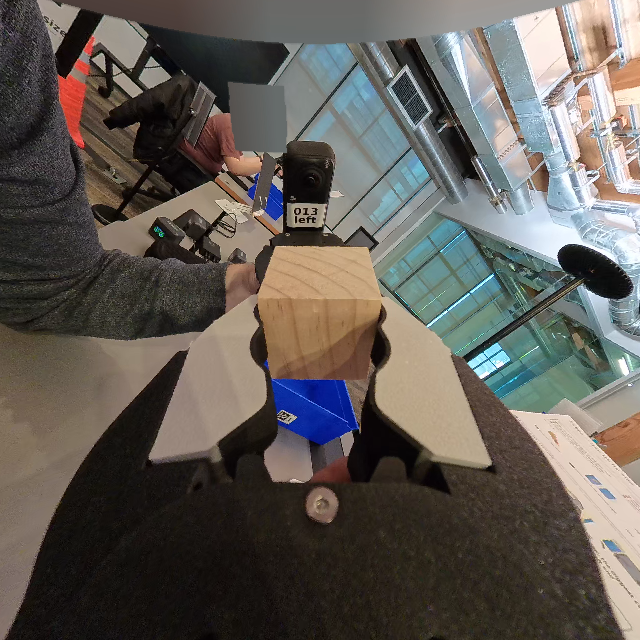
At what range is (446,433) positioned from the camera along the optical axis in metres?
0.066

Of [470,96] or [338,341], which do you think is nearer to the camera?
[338,341]

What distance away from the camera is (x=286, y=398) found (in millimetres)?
502

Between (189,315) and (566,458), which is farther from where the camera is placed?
(566,458)

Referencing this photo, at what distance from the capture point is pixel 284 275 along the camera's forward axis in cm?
11.9

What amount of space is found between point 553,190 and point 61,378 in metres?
3.965

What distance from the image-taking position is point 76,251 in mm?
269

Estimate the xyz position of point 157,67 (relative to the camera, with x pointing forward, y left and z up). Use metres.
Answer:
(3.278, 1.988, 3.079)

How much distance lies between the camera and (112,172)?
215.7cm

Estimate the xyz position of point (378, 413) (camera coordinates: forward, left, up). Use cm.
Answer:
(7.1, -1.5, -2.5)

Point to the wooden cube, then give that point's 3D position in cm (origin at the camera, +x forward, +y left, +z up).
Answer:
(317,311), at (11.1, 0.1, 0.3)

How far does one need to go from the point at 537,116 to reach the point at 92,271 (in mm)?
3371

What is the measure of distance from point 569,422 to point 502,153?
359.0 centimetres

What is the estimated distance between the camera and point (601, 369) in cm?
374.3

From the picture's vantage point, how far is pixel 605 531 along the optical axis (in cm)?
34.9

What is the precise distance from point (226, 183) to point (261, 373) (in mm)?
1984

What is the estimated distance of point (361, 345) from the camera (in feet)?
0.402

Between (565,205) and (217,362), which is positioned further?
(565,205)
